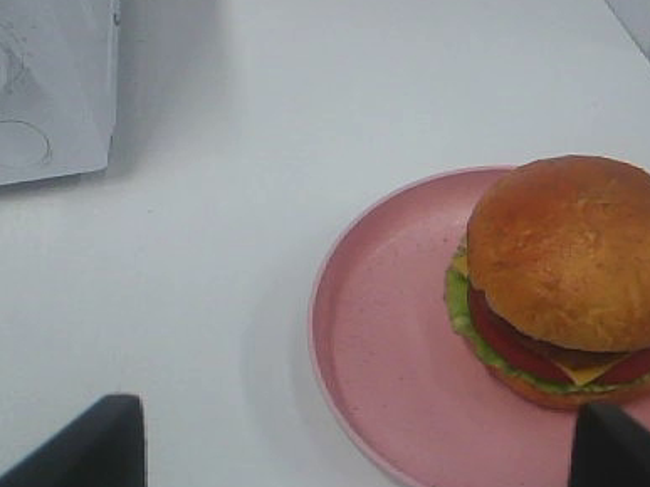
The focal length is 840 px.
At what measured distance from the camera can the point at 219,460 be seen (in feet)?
1.294

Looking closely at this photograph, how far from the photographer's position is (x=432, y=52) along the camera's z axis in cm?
59.3

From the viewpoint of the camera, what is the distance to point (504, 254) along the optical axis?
355 millimetres

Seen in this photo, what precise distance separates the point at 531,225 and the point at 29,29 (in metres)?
0.275

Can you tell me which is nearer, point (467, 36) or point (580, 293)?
point (580, 293)

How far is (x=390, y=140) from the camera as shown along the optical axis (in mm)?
536

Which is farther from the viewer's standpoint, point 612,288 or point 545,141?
point 545,141

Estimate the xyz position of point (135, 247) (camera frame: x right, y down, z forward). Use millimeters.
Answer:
(-109, 2, 490)

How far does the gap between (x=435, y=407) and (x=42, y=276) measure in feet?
0.769

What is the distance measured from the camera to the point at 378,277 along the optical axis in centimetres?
44.8

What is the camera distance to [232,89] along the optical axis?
58.3 cm

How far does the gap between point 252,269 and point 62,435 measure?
37.0cm

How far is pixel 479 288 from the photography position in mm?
369

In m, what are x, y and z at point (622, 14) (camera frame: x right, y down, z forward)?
(0.223, -0.172, 0.624)

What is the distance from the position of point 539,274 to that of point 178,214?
241 mm

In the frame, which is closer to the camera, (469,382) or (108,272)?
(469,382)

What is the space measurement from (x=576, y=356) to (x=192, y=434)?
0.183 meters

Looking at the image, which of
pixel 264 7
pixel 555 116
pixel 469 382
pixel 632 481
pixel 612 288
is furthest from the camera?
pixel 264 7

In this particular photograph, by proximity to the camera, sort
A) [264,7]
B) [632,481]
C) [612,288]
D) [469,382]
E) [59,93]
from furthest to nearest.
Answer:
[264,7]
[59,93]
[469,382]
[612,288]
[632,481]

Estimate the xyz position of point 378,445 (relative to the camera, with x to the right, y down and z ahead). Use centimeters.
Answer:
(2.5, 9.2, 38.4)

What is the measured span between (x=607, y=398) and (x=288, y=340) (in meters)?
0.160

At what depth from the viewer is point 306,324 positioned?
0.401 m

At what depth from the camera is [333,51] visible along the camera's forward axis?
1.980 feet
